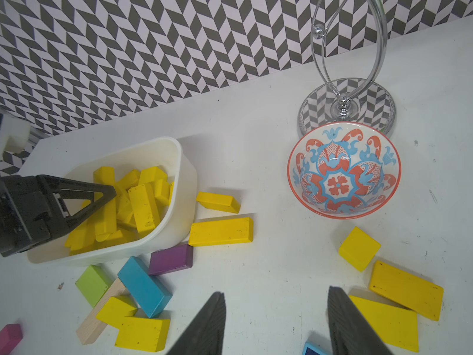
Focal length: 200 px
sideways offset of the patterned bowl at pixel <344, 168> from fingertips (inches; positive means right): 4.2
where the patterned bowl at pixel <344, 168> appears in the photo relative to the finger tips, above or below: above
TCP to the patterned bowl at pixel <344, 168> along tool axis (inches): 7.5
